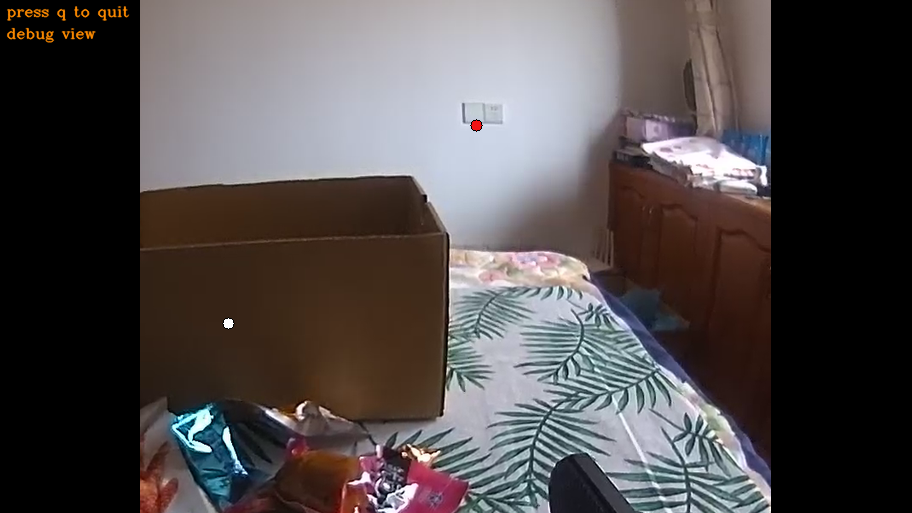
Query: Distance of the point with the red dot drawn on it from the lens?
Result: 2.14 m
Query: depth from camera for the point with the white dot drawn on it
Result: 0.28 m
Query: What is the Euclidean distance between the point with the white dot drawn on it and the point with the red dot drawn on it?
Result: 1.96 m
